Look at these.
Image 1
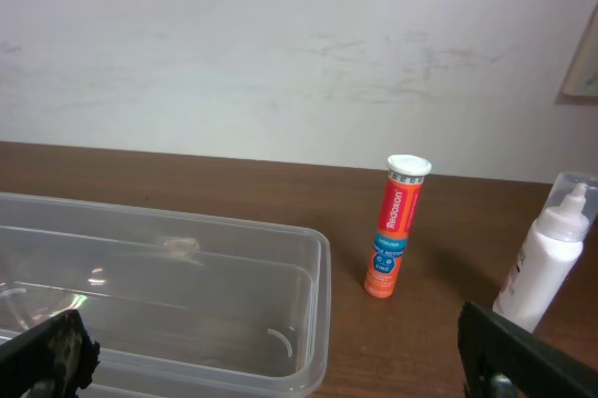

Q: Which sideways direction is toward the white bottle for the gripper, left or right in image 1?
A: Right
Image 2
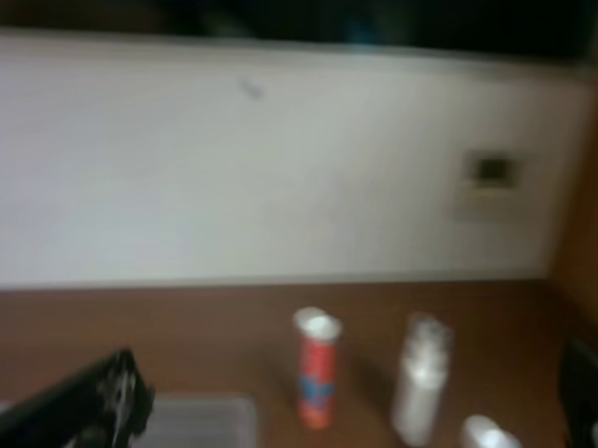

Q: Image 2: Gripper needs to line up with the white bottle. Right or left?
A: Right
